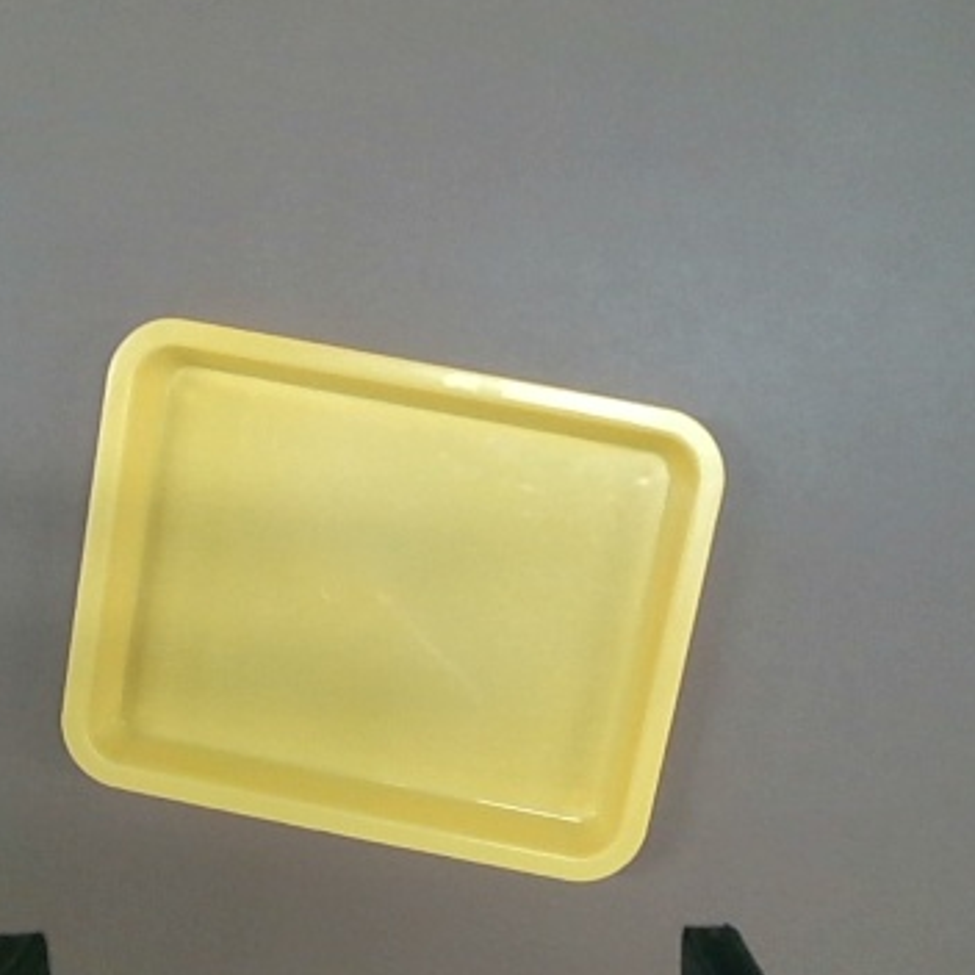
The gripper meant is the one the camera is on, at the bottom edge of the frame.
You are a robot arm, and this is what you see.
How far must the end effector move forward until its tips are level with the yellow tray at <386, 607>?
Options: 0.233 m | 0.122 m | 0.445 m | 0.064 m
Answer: 0.445 m
